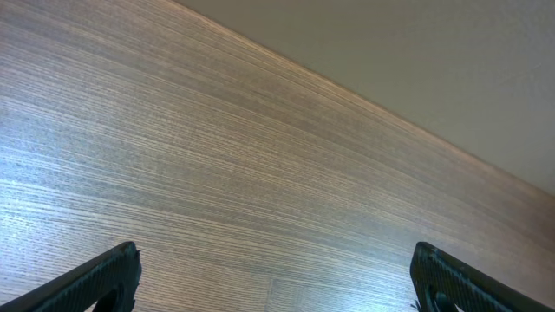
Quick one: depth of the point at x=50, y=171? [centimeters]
24.8 centimeters.
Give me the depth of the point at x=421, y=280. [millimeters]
Depth: 89 millimeters.
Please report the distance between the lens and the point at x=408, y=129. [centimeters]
Roughly 46.1 centimeters from the viewpoint.
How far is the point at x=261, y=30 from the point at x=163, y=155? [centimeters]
roughly 20.2 centimeters
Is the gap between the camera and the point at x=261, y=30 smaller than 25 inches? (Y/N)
Y
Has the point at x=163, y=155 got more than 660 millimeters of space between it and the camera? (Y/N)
N
